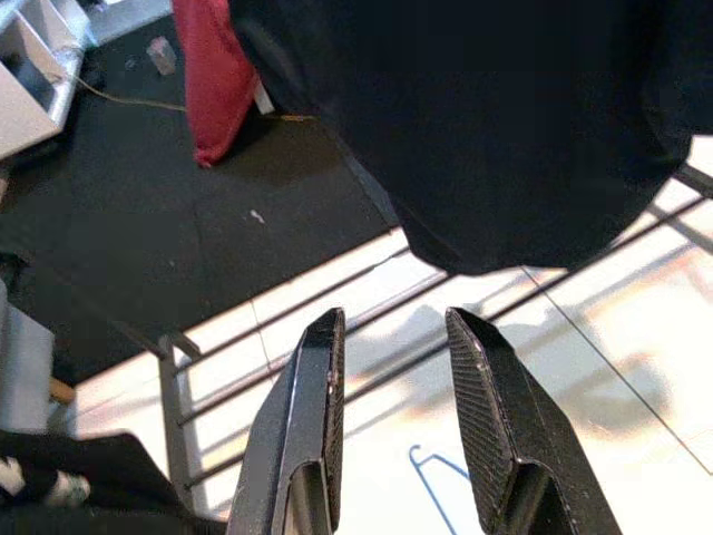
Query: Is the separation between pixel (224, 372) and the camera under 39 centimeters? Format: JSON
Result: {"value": false}
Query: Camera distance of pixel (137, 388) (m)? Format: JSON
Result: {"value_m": 0.984}
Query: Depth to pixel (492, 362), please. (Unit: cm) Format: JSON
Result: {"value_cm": 8.4}
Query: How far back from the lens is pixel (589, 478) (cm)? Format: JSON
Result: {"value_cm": 6.4}
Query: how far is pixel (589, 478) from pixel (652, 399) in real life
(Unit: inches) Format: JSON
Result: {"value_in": 31.2}
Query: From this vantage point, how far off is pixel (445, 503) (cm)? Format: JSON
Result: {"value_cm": 70.2}
